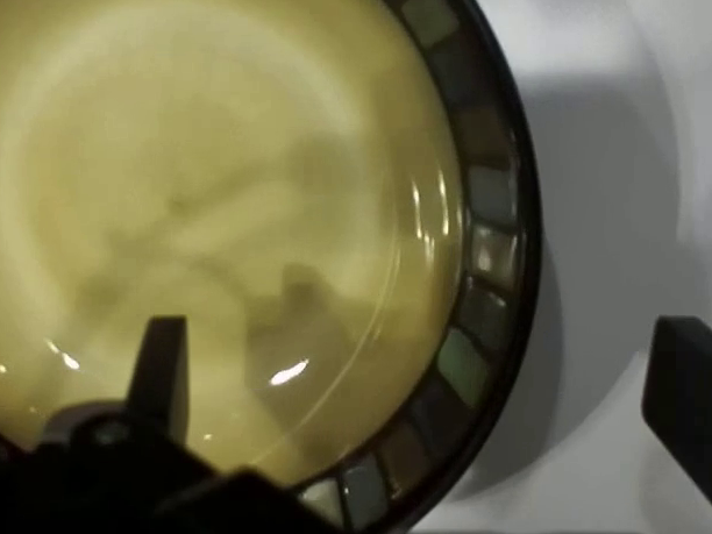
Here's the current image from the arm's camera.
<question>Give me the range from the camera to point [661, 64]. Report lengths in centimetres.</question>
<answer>~24.0 centimetres</answer>
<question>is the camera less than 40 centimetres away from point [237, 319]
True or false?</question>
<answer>true</answer>
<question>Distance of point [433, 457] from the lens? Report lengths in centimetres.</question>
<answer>~21.3 centimetres</answer>
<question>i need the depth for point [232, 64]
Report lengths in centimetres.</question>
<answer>~23.6 centimetres</answer>
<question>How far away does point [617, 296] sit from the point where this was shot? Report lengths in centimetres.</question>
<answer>~25.9 centimetres</answer>
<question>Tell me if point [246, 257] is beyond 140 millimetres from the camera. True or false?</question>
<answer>true</answer>
